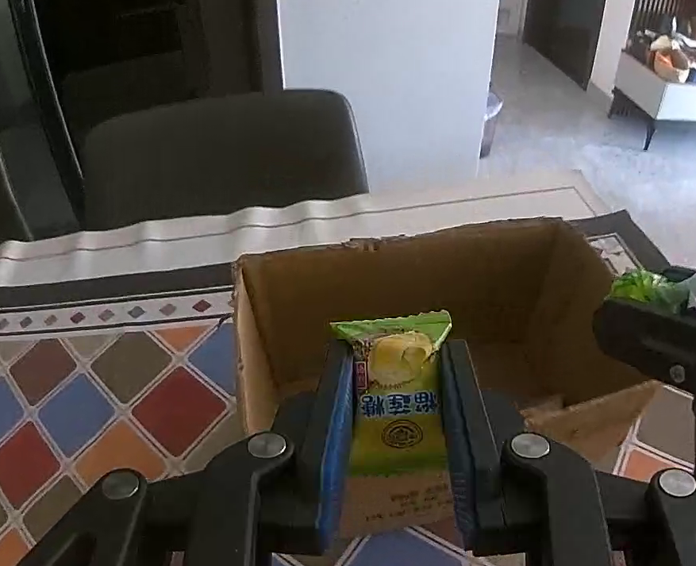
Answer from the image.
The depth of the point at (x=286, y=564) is 12.1 inches.
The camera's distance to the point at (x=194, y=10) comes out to 49.3 inches.
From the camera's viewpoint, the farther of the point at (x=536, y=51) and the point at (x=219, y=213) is the point at (x=536, y=51).
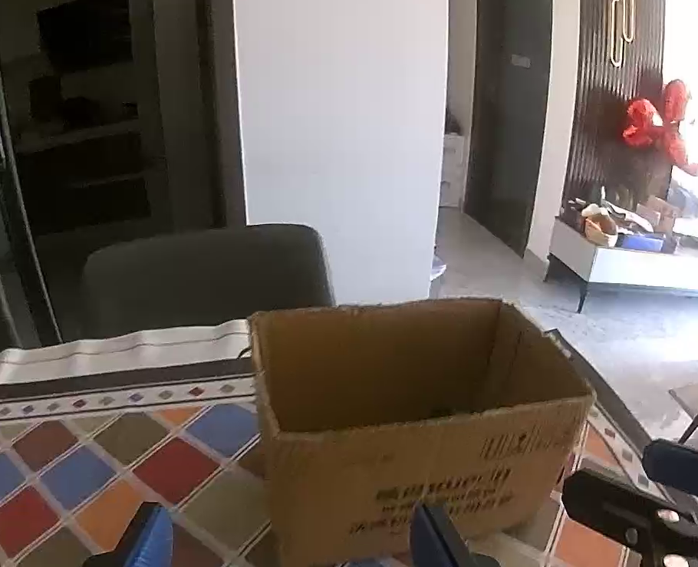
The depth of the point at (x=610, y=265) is 85.2 inches.
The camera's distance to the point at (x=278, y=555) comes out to 12.8 inches.
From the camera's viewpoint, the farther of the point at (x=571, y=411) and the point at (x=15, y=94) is the point at (x=15, y=94).
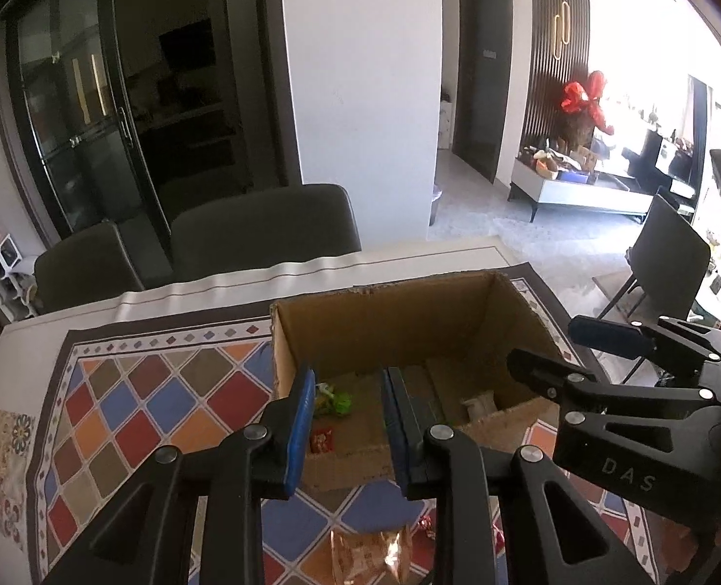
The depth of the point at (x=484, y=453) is 2.8 inches.
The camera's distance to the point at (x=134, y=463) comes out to 10.3 inches.
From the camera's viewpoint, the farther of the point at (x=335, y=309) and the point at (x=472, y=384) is the point at (x=472, y=384).
